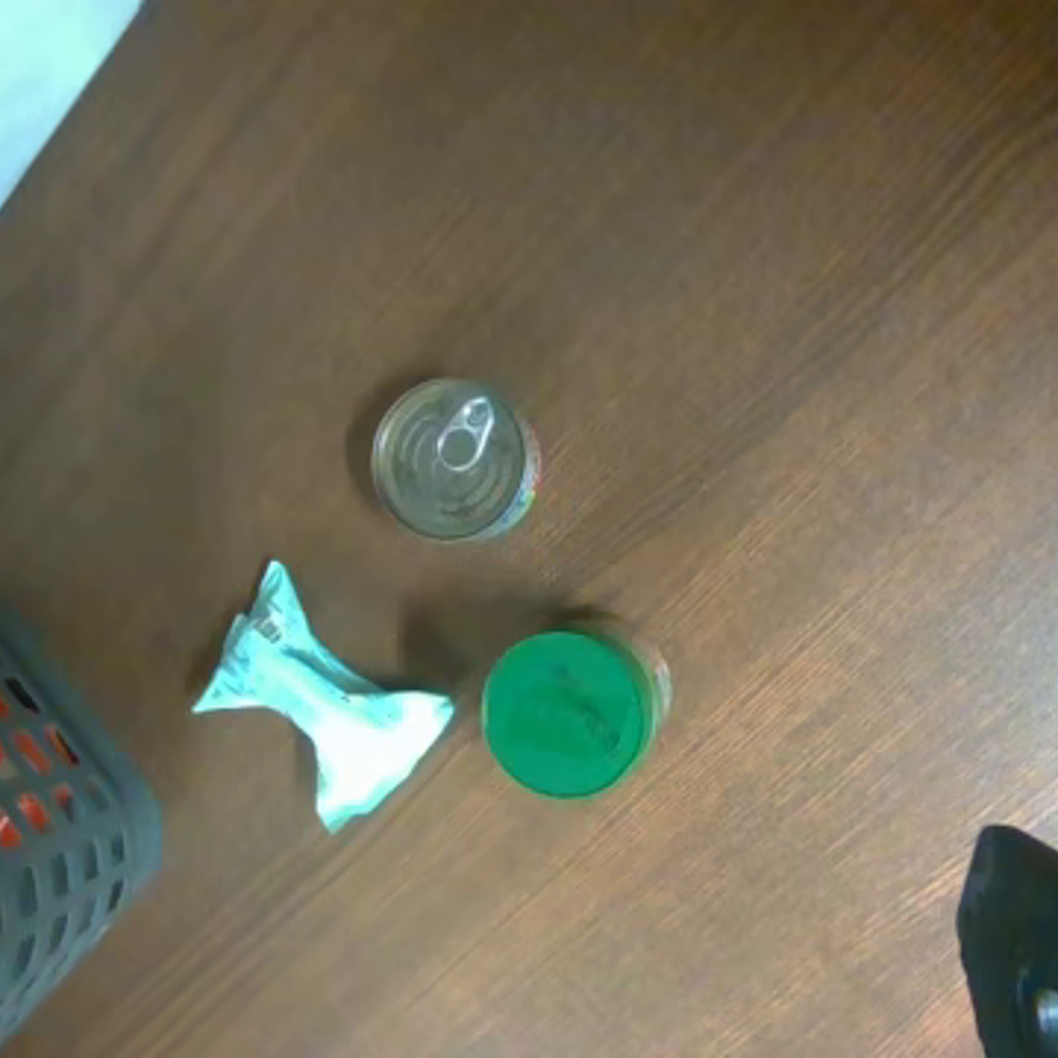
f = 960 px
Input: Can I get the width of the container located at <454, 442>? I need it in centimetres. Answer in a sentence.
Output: The span of the container located at <454, 442> from edge to edge is 8.0 cm.
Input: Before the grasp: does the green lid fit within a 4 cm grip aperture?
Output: no
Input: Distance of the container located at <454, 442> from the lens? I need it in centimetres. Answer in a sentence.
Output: The container located at <454, 442> has a depth from the camera of 44.2 cm.
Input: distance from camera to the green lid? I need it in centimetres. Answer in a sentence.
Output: The camera sees the green lid at a depth of 37.2 cm.
